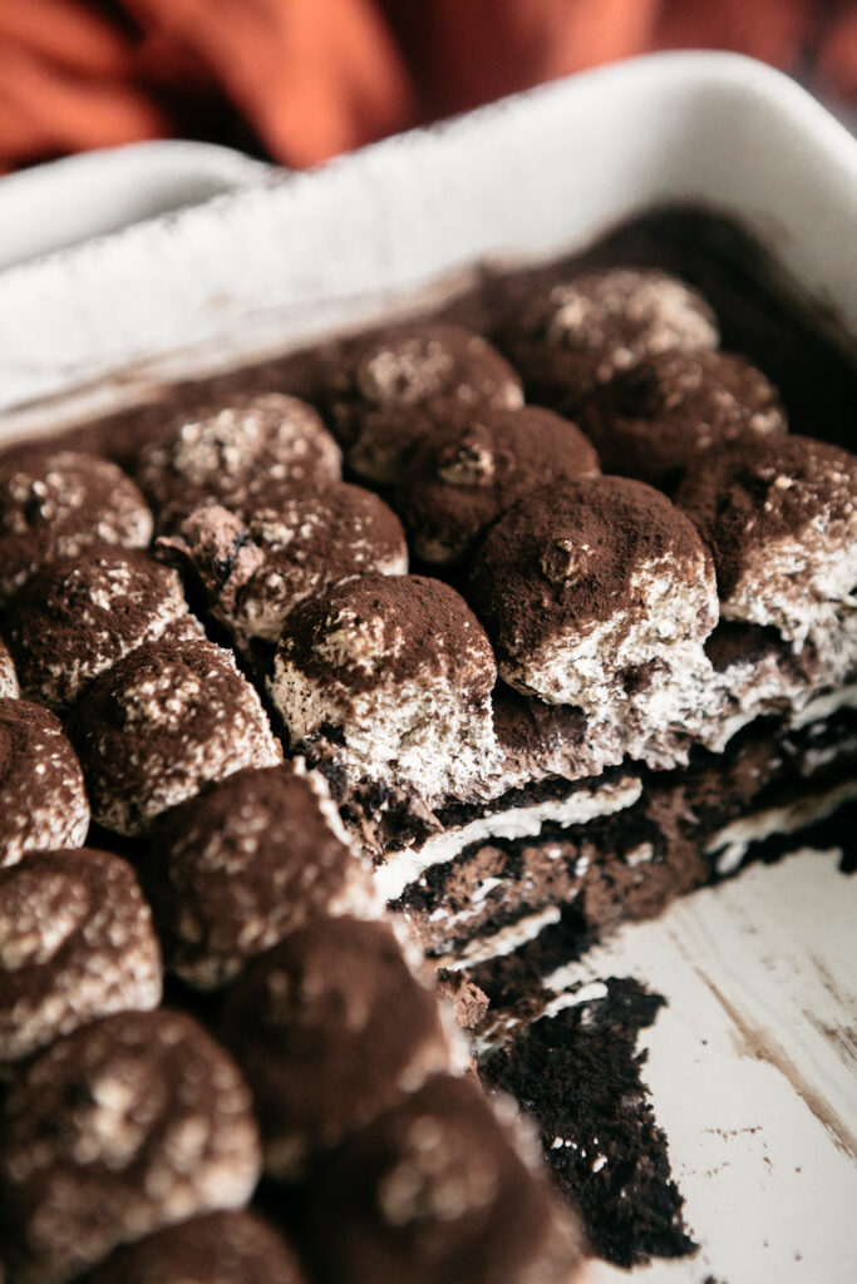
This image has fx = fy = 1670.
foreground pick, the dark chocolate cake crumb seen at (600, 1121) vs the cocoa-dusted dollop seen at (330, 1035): cocoa-dusted dollop
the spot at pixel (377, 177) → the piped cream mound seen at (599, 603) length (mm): 120
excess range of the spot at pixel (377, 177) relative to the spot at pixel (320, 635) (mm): 74
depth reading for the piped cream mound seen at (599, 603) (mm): 271
